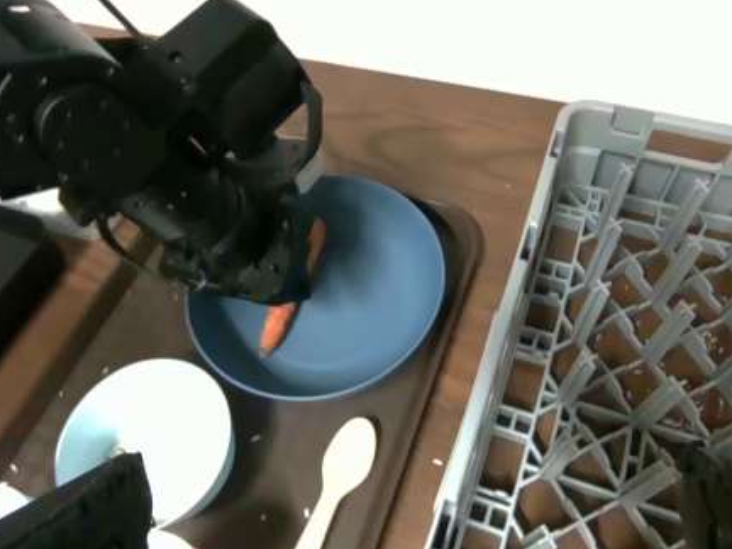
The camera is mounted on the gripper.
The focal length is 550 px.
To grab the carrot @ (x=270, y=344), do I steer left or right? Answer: Left!
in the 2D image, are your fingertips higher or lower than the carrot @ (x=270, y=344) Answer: In the 2D image, the fingertips appear lower than the carrot @ (x=270, y=344).
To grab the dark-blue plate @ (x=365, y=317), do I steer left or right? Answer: Left!
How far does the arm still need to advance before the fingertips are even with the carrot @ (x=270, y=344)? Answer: That'd be 31.4 cm.
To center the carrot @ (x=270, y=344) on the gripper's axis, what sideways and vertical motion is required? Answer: Aligning the claw with the carrot @ (x=270, y=344) in the gripper's own frame takes 10.9 cm left and 14.7 cm down.
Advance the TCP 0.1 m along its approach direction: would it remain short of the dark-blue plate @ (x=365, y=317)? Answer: yes
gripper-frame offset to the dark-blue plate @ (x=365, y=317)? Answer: Shift 3.4 cm left, 13.3 cm down and 33.6 cm forward.
